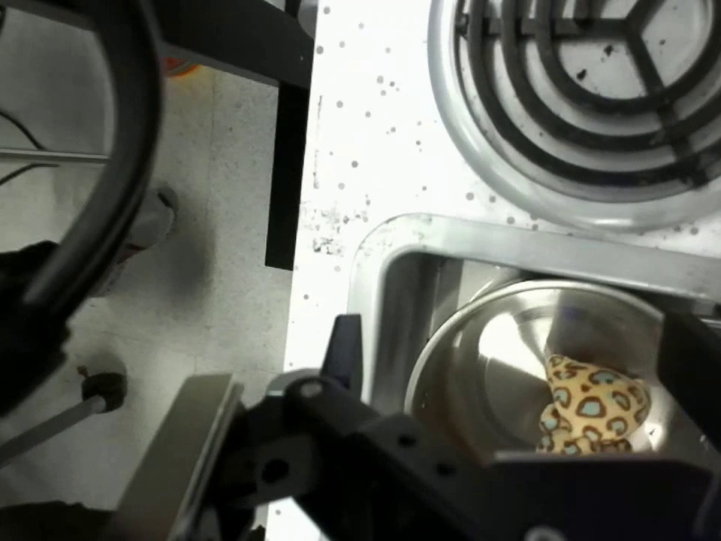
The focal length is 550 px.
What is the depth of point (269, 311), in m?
0.834
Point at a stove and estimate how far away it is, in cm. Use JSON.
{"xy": [632, 110], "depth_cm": 17.8}
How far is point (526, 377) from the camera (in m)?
0.224
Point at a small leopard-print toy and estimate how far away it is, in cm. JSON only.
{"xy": [598, 410], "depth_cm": 19.6}
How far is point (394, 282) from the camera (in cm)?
21.8
